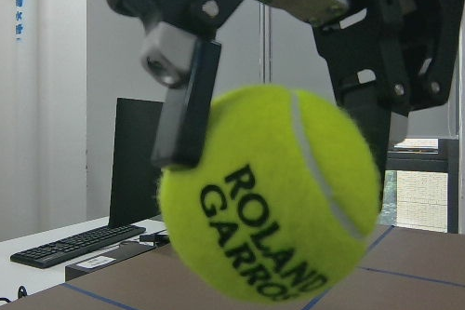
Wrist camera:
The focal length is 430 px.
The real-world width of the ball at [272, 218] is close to 2.5 inches.
